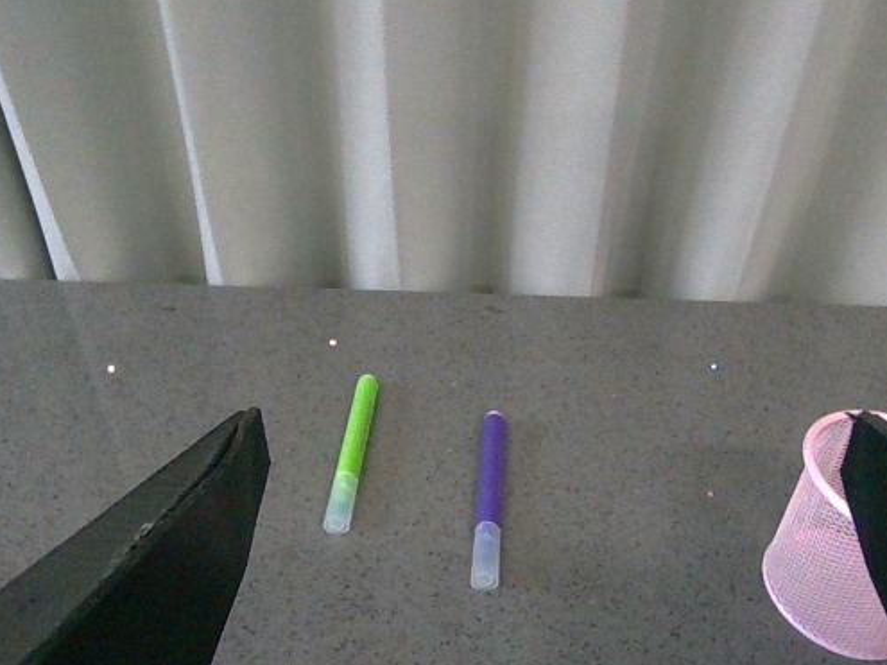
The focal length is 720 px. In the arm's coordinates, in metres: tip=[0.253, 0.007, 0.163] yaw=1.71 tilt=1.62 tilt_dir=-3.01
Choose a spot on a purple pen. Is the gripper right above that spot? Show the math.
Purple pen: at (490, 499)
Going straight down, the gripper lands: below the picture
Offset right in the picture ≈ 0.005 m
Offset up in the picture ≈ 0.253 m
Picture right, in the arm's axes = (cos(yaw), sin(yaw)) = (cos(1.71), sin(1.71)) = (-0.139, 0.990)
Picture up, in the arm's axes = (-sin(yaw), cos(yaw)) = (-0.990, -0.139)
Move = offset right × picture right + offset up × picture up = 0.005 × (-0.139, 0.990) + 0.253 × (-0.990, -0.139) = (-0.251, -0.030) m
Goal = tip + move = (0.253, 0.007) + (-0.251, -0.030) = (0.002, -0.023) m
Length of the move = √((-0.251)² + (-0.030)²) = 0.253 m
Lined up (within 0.02 m)? 0.253 ≥ 0.02, so no
